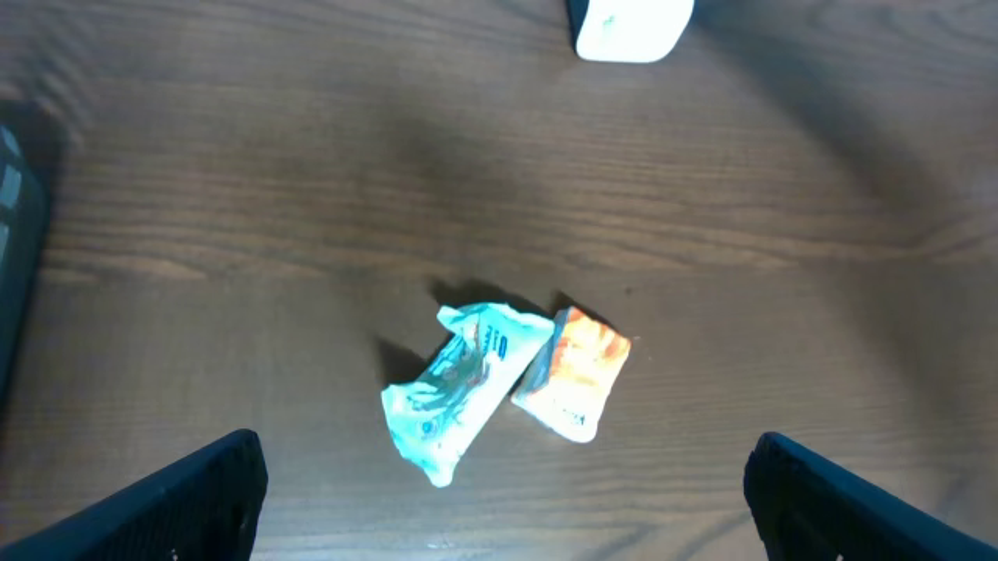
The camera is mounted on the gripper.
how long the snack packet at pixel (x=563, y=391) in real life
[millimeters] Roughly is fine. 74 millimetres.
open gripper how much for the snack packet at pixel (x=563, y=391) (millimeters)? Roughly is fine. 51 millimetres.
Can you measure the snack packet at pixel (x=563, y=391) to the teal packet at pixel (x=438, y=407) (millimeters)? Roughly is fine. 78 millimetres.
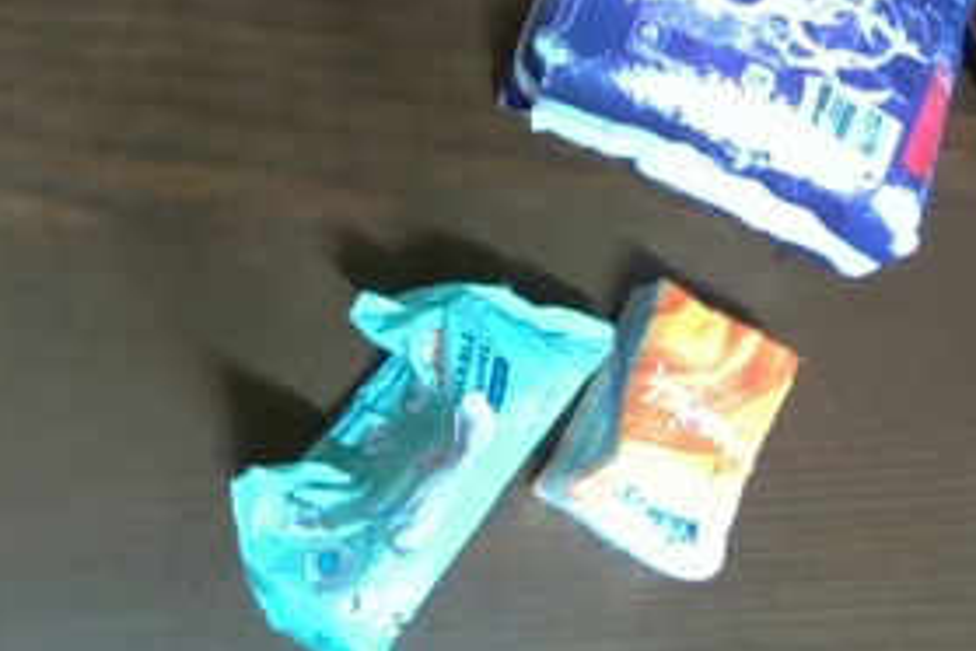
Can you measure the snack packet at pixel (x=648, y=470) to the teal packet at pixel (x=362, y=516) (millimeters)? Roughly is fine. 81 millimetres.
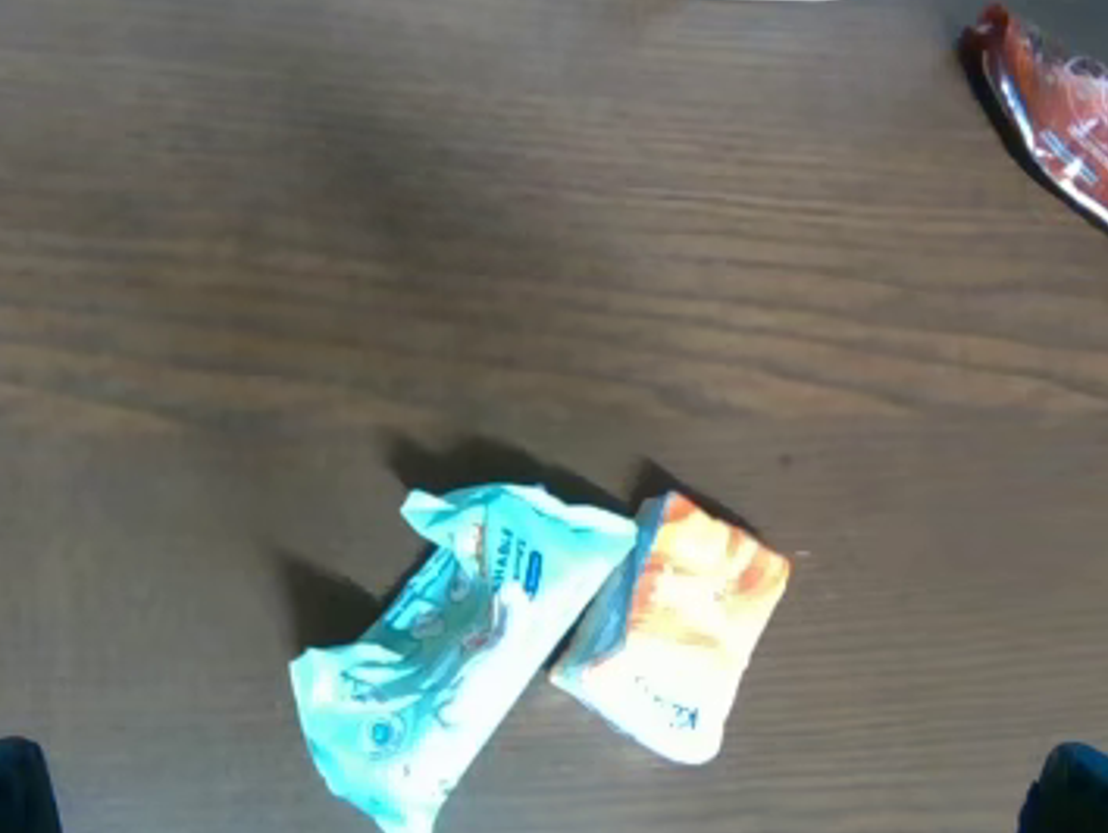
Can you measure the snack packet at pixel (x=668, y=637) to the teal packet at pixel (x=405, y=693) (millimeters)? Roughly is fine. 84 millimetres.
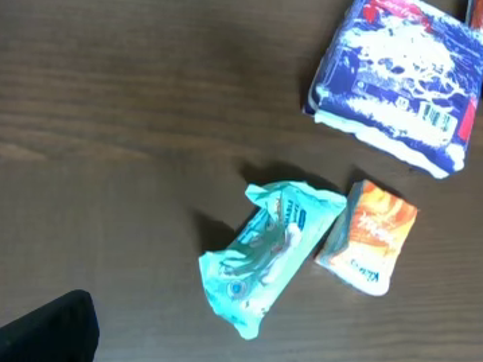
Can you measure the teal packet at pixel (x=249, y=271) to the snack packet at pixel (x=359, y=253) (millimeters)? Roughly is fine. 81 millimetres.
